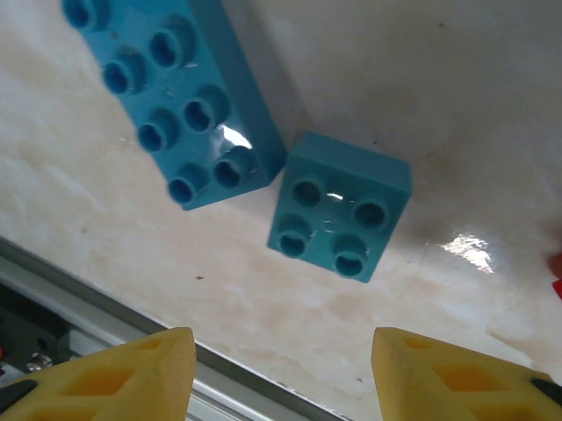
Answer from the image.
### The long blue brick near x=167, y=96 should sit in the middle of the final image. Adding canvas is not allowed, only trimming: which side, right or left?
right

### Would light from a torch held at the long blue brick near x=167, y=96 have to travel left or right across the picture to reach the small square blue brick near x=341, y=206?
right

